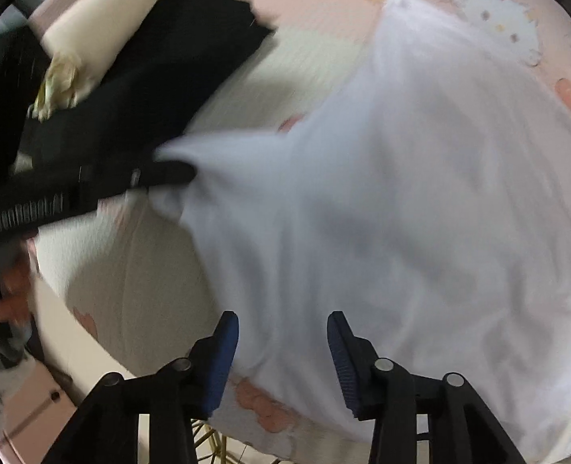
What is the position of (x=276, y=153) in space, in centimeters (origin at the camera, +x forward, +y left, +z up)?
(16.9, 0.7, 5.6)

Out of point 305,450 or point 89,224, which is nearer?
point 305,450

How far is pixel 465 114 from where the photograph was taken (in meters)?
0.158

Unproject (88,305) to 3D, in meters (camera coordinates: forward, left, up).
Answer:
(0.180, 0.196, -0.069)

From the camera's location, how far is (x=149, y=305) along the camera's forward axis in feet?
0.552

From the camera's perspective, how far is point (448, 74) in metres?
0.167

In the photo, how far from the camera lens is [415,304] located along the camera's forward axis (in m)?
0.138

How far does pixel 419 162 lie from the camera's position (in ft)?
0.508

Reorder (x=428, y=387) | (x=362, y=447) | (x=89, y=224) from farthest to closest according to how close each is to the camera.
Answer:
(x=89, y=224) > (x=362, y=447) > (x=428, y=387)

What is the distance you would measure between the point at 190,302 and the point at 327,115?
17.2 centimetres

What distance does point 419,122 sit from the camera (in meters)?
0.162

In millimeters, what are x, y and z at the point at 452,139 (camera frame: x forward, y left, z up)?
(157, -134, 77)

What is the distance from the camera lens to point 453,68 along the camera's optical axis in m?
0.168

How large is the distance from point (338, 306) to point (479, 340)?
0.368ft

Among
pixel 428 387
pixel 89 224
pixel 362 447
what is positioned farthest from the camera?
pixel 89 224

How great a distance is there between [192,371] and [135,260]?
0.147 metres

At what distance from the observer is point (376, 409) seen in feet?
0.187

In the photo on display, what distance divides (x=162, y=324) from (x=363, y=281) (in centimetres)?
14.9

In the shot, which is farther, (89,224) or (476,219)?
(89,224)

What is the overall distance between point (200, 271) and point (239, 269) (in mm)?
32

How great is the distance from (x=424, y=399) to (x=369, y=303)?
8.7 cm

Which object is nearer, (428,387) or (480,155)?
(428,387)

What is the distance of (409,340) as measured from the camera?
0.133 m
